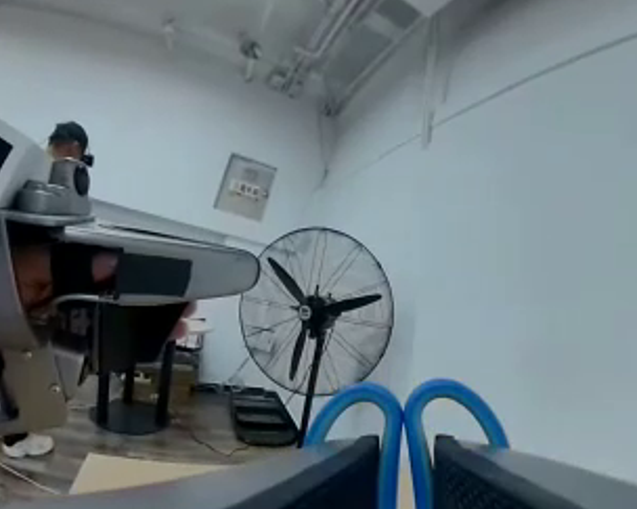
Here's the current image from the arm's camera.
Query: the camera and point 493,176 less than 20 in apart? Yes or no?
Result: no
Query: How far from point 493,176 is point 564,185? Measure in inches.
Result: 12.0 in
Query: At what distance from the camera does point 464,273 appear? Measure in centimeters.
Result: 102.8 cm
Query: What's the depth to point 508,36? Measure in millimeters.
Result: 1119 mm
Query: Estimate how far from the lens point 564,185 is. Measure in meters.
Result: 0.725 m
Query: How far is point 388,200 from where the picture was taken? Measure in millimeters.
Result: 1706 mm
